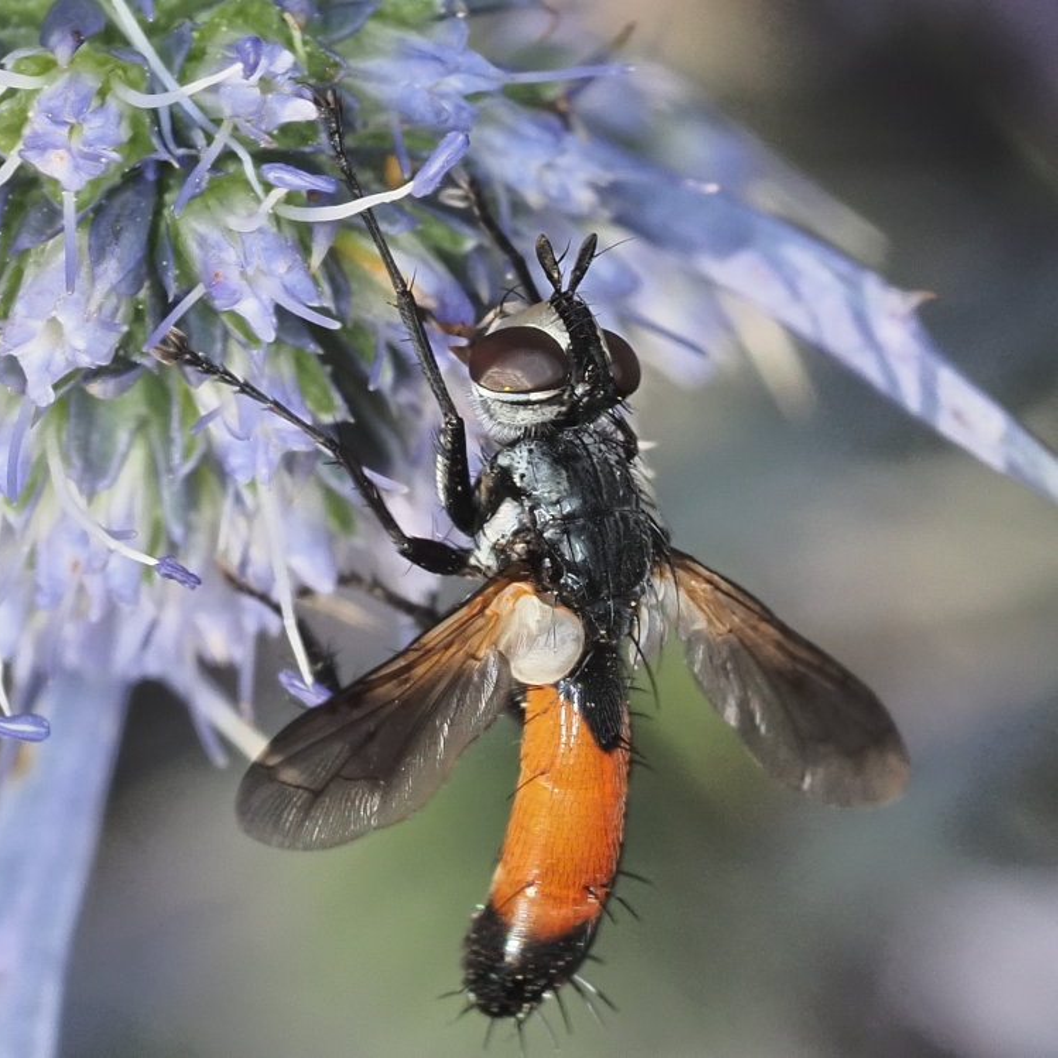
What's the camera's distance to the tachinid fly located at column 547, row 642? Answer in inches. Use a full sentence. In camera coordinates, the tachinid fly located at column 547, row 642 has a depth of 1.2 in.
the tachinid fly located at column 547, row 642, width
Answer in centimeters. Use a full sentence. Measured across, the tachinid fly located at column 547, row 642 comes to 0.8 cm.
